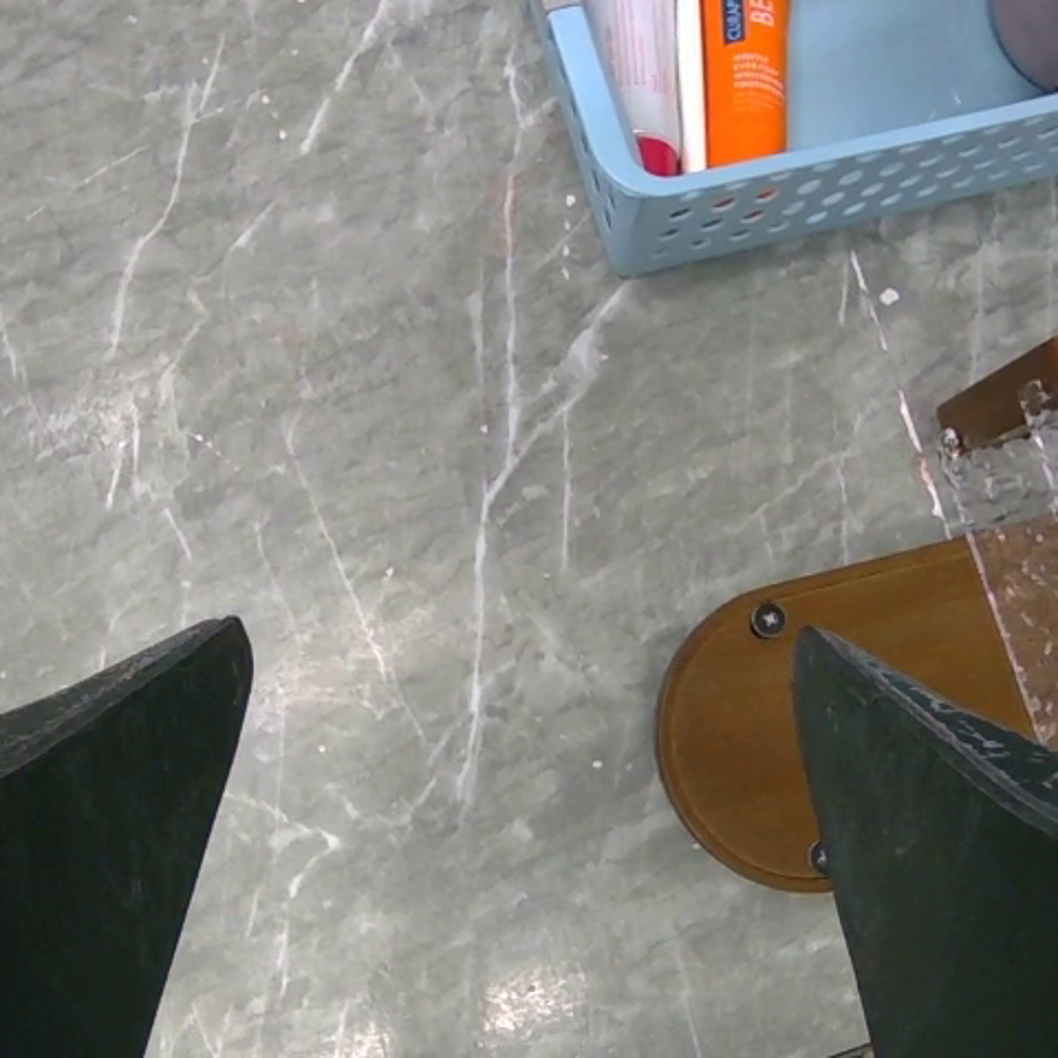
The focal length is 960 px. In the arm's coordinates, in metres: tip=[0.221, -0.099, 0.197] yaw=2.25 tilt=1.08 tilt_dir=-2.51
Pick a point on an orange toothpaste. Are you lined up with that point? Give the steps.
Orange toothpaste: pixel (748, 131)
Spot straight below the gripper: (487, 684)
Offset right in the image ≈ 0.086 m
Offset up in the image ≈ 0.196 m
Image right, in the arm's axes = (cos(yaw), sin(yaw)) = (cos(2.25), sin(2.25)) = (-0.628, 0.778)
Image up, in the arm's axes = (-sin(yaw), cos(yaw)) = (-0.778, -0.628)
Move = offset right × image right + offset up × image up = 0.086 × (-0.628, 0.778) + 0.196 × (-0.778, -0.628) = (-0.206, -0.056) m
Goal = tip + move = (0.221, -0.099) + (-0.206, -0.056) = (0.015, -0.155) m
Length of the move = √((-0.206)² + (-0.056)²) = 0.213 m
Lined up (within 0.02 m)? 0.213 ≥ 0.02, so no
